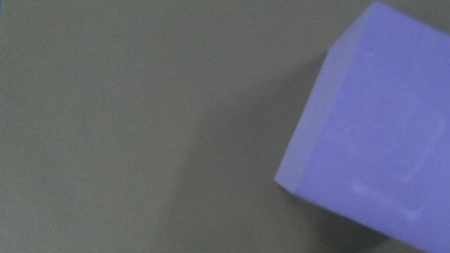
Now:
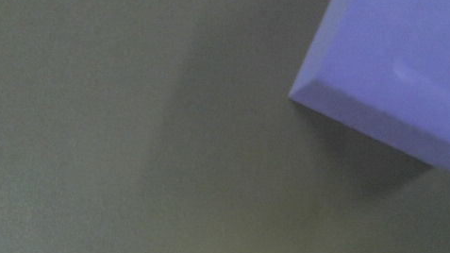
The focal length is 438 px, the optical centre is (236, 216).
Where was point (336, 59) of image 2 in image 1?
[309, 179]
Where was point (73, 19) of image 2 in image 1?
[94, 119]
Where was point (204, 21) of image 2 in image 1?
[203, 120]
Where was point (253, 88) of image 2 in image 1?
[245, 172]
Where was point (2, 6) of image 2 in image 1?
[34, 109]
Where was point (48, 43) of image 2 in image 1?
[73, 139]
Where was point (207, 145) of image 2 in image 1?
[207, 219]
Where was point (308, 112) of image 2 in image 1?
[291, 191]
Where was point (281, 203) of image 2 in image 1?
out of view
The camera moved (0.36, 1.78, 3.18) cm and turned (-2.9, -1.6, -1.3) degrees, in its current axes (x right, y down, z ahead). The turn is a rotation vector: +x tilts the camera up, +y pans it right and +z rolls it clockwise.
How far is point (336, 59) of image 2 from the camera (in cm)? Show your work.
Match in image 1: (309, 179)
Lens distortion: small
With the camera's turn undone = (309, 179) rotated by (2.9, 1.6, 1.3) degrees = (323, 158)
Disparity in y = 158 - 59 = 99 px
Pixels from centre = 158 - 216 = -58 px
Depth = (focal length * move down - pixels from centre * move ahead) / disparity = (438 * 1.78 - (-58) * 3.18) / 99 = (779.64 - (-184.44)) / 99 = 964.08 / 99 = 9.7 cm
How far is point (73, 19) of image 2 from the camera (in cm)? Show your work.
Match in image 1: (94, 119)
Lens distortion: small
With the camera's turn undone = (94, 119) rotated by (2.9, 1.6, 1.3) degrees = (108, 93)
Disparity in y = 93 - 19 = 74 px
Pixels from centre = 93 - 216 = -123 px
Depth = (focal length * move down - pixels from centre * move ahead) / disparity = (438 * 1.78 - (-123) * 3.18) / 74 = (779.64 - (-391.14)) / 74 = 1170.78 / 74 = 15.8 cm
